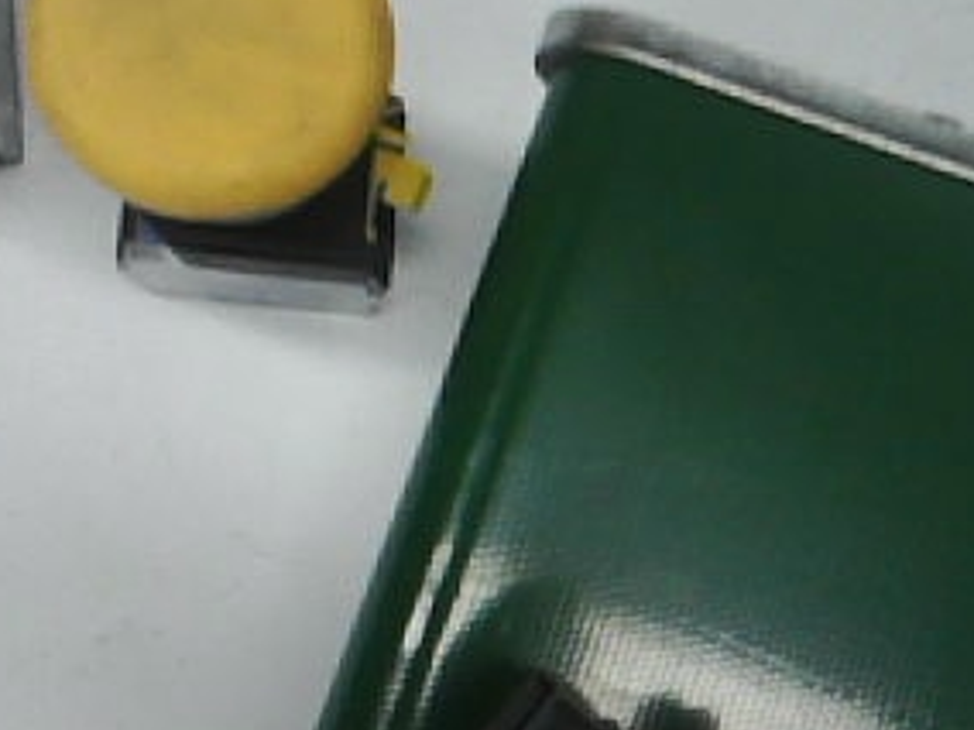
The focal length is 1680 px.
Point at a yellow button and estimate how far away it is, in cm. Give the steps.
Position in the image: (210, 11)
Opposite edges: (29, 42), (392, 42)
Apparent size = 392 - 29 = 363 px
Actual size ≈ 3.7 cm
Depth = focal length · actual size / apparent size = 1680 · 3.7 / 363 = 17.1 cm
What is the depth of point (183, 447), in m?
0.246
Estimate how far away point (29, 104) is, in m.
0.249
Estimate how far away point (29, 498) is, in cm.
24.3
